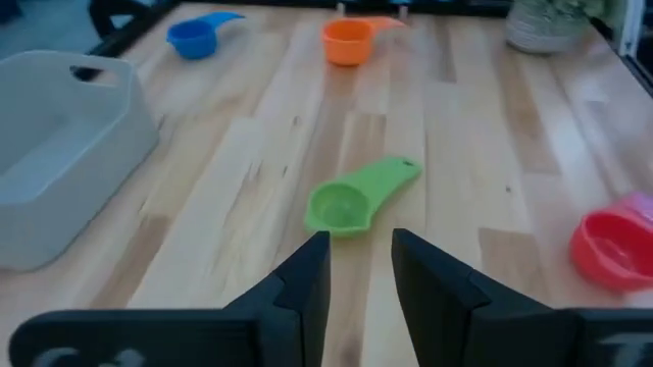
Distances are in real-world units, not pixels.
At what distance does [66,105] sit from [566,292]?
52.7 centimetres

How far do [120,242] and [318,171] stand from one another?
19.1cm

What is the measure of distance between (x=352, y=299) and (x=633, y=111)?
1.412 feet

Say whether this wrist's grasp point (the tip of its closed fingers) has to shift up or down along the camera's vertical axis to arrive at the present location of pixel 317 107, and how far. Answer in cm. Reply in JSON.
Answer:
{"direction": "up", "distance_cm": 11.9}

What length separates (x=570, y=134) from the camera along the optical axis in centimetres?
37.4

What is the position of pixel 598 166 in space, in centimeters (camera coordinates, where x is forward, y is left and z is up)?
(33.9, -27.9, 2.1)

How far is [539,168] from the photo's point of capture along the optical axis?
338 mm

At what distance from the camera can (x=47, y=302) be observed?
0.245m

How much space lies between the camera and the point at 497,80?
454 millimetres

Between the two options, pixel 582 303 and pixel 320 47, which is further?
pixel 320 47

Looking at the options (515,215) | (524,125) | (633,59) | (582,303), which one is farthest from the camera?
(633,59)

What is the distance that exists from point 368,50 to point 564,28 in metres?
0.254

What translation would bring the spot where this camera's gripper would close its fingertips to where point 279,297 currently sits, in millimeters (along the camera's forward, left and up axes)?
(-47, 20, -2)

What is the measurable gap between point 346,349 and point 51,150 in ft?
1.221

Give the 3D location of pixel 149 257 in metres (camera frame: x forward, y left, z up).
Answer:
(0.273, 0.150, -0.059)

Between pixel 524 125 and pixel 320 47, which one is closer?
pixel 524 125

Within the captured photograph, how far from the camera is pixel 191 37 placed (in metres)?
0.483

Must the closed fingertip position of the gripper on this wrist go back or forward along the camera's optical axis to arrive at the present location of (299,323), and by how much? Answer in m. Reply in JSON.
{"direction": "back", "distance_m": 0.053}

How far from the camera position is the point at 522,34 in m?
0.455

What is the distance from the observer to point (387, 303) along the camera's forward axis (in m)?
0.250

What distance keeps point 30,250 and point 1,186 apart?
0.126 m

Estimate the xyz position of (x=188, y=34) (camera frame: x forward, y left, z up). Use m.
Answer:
(0.481, 0.207, 0.224)

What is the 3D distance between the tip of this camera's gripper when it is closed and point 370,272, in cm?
16.7

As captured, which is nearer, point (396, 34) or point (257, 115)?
point (257, 115)

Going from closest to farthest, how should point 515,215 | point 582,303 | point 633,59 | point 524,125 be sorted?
1. point 582,303
2. point 515,215
3. point 524,125
4. point 633,59

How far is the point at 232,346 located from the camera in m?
0.036

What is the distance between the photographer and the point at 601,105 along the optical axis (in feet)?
1.355
